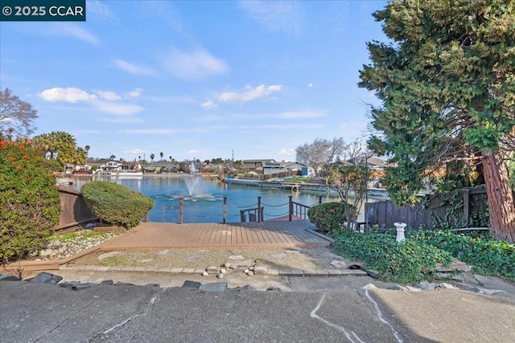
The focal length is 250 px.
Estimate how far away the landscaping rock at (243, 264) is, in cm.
398.4
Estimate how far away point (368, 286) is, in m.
2.857
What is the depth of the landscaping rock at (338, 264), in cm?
393.4
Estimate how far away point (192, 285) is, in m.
2.809
